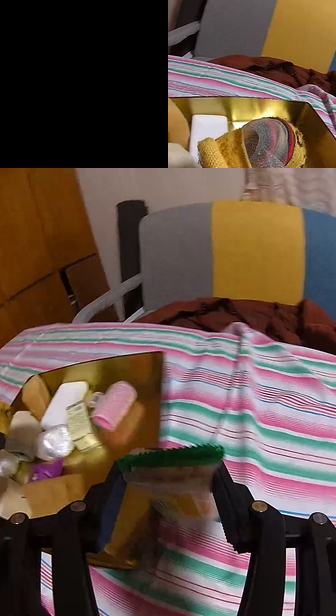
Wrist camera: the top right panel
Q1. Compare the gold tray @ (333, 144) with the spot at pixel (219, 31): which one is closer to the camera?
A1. The gold tray @ (333, 144) is nearer.

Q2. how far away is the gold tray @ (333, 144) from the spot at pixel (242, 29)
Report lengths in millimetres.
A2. Close to 825mm.

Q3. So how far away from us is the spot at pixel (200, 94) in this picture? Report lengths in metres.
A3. That's 0.367m.

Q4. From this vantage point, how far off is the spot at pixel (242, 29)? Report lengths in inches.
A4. 37.7in.

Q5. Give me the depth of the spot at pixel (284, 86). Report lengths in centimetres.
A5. Estimated at 48.7cm.

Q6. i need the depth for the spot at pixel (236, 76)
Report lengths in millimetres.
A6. 465mm or so.

